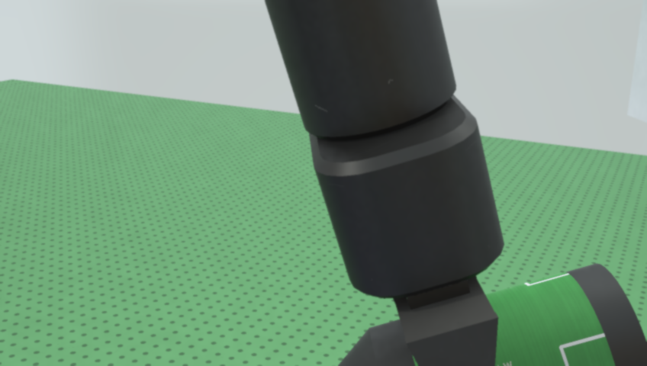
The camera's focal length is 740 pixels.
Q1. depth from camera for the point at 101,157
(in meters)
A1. 3.95 metres

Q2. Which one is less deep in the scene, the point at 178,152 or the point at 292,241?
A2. the point at 292,241

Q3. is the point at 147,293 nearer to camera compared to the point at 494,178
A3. yep

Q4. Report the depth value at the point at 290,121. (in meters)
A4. 4.84 metres

